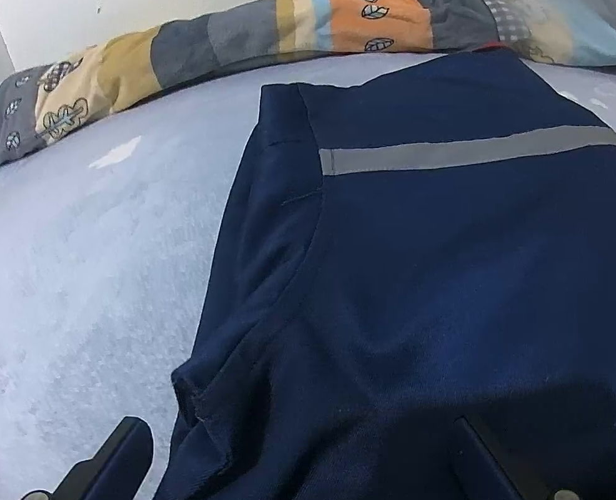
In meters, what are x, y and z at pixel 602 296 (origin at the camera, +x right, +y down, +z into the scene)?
(0.108, 0.012, 0.111)

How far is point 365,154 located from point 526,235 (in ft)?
0.293

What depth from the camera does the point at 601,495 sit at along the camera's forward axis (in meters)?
0.072

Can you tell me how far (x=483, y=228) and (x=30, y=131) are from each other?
2.579 feet

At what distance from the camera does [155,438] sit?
5.14 inches

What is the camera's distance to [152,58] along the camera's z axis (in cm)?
57.3

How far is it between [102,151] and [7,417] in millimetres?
397

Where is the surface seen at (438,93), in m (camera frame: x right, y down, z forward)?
(0.088, -0.110, 0.240)

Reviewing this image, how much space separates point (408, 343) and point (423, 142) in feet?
0.402

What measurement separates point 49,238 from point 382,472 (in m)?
0.337

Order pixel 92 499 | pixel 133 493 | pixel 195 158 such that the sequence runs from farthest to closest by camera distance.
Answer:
pixel 195 158 → pixel 133 493 → pixel 92 499

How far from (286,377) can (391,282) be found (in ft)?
0.167

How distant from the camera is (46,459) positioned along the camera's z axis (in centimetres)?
12.6

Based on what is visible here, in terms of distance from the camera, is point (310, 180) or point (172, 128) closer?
point (310, 180)

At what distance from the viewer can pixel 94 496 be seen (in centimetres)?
6.3

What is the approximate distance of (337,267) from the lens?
0.139m

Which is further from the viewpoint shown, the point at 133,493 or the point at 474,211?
the point at 474,211

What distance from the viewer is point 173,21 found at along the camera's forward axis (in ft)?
1.978

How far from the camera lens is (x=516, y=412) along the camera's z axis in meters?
0.094

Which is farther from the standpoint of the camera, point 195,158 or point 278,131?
point 195,158

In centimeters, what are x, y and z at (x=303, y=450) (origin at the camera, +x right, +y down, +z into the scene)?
(-0.1, 5.2, 9.2)

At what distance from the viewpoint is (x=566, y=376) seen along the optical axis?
95 mm

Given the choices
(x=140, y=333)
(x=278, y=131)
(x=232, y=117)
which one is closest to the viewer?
(x=140, y=333)
